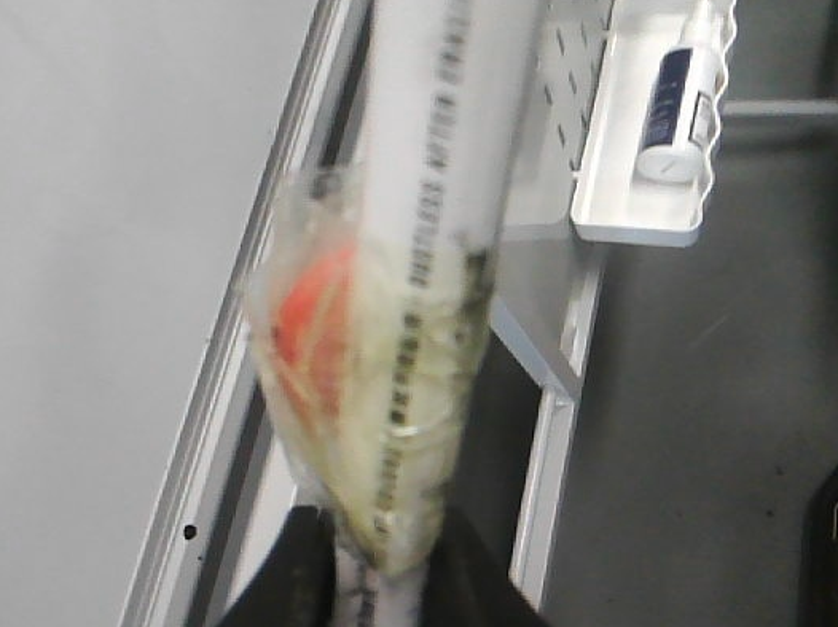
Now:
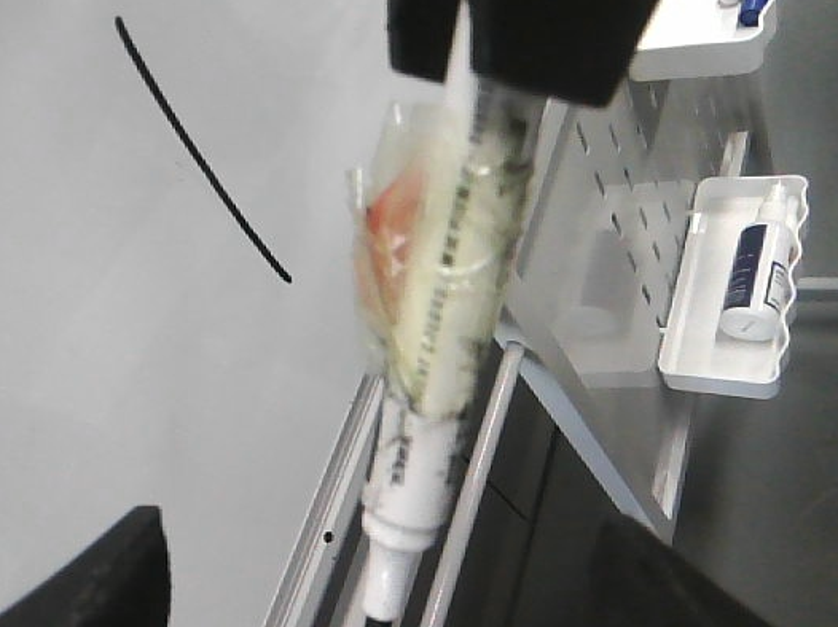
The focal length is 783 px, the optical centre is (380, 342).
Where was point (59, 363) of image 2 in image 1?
out of view
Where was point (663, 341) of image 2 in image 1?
[577, 187]
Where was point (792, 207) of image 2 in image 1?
[718, 26]
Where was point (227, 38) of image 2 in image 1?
out of view
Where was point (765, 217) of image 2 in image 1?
[690, 39]
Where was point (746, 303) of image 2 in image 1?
[668, 141]
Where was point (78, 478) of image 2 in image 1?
out of view
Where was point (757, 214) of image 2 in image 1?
[680, 35]
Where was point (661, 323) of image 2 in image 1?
[575, 166]
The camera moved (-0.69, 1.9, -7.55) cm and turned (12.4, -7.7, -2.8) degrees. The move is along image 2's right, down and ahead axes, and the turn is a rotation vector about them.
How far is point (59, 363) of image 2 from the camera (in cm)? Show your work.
Match in image 1: out of view, so can't triangulate
Estimated depth ~ 20.4 cm
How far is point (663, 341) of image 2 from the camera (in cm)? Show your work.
Match in image 1: (577, 187)
Lens distortion: small
Without the rotation = (577, 187) rotated by (-12.4, 7.7, 2.8) degrees = (693, 368)
Parallax in x = 693 - 663 = 30 px
Pixels from centre = 693 - 380 = 313 px
Depth = (focal length * move right - pixels from centre * move ahead) / parallax = (783 * (-0.69) - 313 * (-7.55)) / 30 = (-540.27 - (-2363.15)) / 30 = 1822.88 / 30 = 60.8 cm
